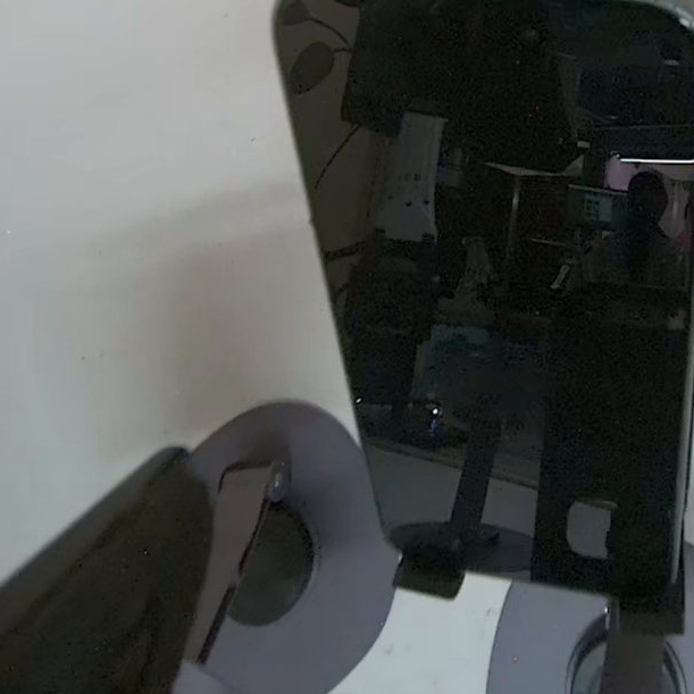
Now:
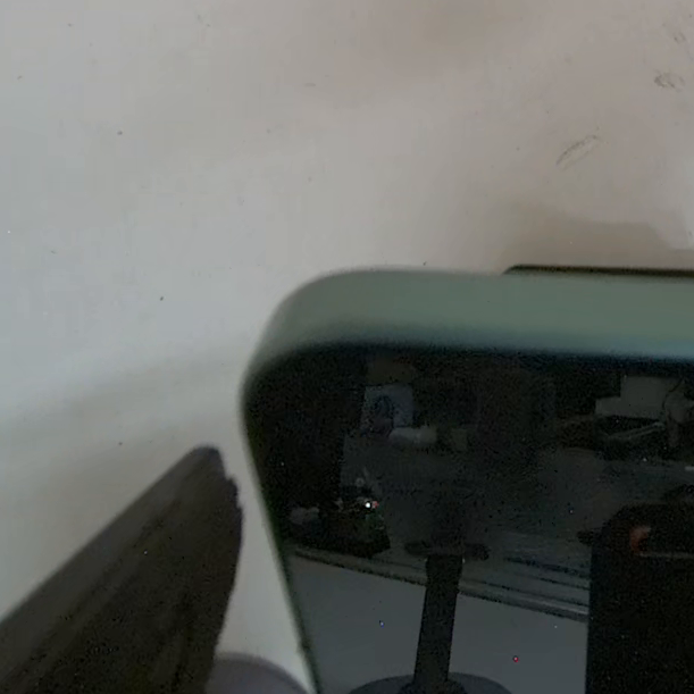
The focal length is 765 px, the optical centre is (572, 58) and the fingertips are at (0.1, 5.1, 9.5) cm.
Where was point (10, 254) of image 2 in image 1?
[145, 104]
